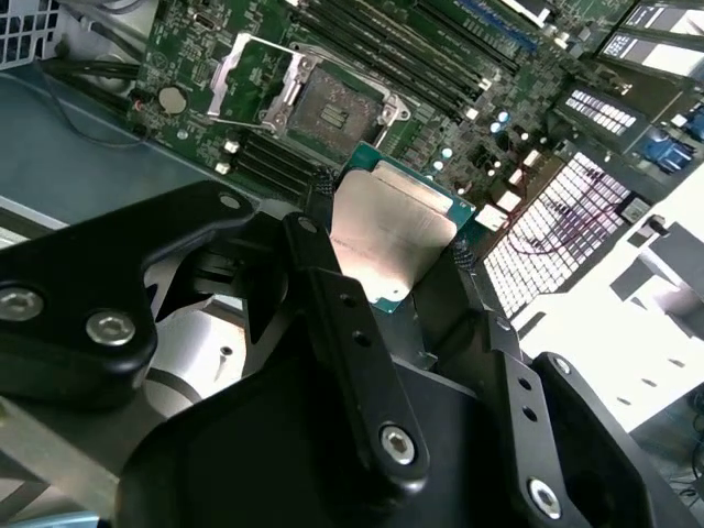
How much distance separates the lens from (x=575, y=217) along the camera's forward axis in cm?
28.3

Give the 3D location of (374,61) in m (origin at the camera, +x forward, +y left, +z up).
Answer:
(0.314, -0.018, 0.145)

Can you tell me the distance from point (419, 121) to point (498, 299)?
5.89 inches

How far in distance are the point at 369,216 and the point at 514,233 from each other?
0.236 metres

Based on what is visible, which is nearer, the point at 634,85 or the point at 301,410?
the point at 301,410

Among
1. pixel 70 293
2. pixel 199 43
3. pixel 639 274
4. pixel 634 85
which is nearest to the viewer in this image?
pixel 70 293

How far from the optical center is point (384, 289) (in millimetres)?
156

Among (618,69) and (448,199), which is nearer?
(448,199)

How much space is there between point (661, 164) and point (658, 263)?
0.207 metres

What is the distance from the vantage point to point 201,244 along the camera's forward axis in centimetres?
9.4

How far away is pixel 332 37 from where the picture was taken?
1.008 ft

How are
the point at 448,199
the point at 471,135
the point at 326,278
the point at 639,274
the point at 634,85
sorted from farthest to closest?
the point at 639,274 > the point at 471,135 > the point at 634,85 > the point at 448,199 > the point at 326,278

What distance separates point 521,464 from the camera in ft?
0.232

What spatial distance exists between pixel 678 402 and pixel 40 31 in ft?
7.446

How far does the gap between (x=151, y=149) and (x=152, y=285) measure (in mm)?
304

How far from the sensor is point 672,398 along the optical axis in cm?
54.0

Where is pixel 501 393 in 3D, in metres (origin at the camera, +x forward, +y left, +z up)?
(0.087, -0.030, -0.026)

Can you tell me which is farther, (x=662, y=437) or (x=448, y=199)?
(x=662, y=437)

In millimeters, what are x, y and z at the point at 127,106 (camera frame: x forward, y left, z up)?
(351, 181, 126)

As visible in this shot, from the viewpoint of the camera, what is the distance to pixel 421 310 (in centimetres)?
14.7

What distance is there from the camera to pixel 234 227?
0.100 m

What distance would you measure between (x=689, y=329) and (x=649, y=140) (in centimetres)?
30.8

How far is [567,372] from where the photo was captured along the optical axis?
10.8cm
